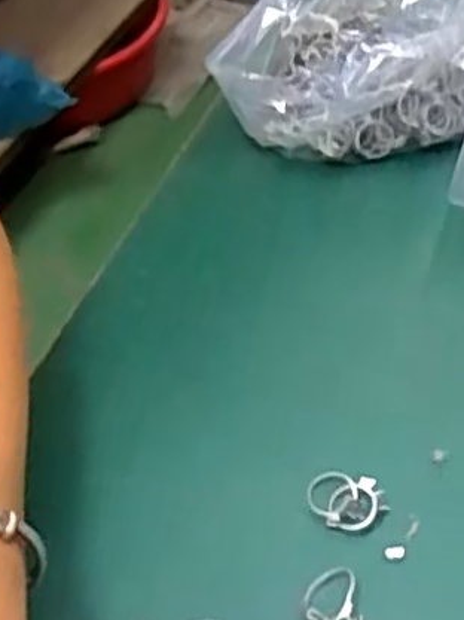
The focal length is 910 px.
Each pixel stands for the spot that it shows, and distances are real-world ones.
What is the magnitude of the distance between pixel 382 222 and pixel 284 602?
0.219 metres

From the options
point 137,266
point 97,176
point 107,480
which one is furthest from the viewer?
point 97,176

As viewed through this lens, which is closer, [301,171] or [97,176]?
[301,171]

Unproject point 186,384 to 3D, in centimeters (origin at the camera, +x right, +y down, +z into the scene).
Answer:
(-2.1, 3.4, 43.2)

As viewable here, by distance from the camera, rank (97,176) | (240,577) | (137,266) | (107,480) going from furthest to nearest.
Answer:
(97,176), (137,266), (107,480), (240,577)

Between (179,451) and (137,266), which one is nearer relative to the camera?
(179,451)

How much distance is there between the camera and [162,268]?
479 millimetres

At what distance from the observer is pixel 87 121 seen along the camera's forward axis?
1.636 m

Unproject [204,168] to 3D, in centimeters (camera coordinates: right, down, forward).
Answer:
(-1.6, -8.2, 52.3)

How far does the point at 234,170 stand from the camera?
0.523 m

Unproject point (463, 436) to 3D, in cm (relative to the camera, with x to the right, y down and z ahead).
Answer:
(9.8, 5.3, 39.7)

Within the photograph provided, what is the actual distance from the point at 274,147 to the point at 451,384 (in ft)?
0.577

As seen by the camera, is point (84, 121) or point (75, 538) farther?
point (84, 121)

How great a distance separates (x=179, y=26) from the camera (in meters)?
1.822

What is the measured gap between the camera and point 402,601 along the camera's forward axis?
0.352 metres

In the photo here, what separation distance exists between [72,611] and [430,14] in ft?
1.090

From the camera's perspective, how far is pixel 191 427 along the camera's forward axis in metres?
0.414

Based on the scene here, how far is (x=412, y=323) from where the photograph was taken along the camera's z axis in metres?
0.442

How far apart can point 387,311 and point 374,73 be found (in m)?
0.127

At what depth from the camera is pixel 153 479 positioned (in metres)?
0.395

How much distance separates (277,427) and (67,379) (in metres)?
0.100

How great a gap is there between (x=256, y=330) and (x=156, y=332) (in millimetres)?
49

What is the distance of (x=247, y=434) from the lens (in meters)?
0.410
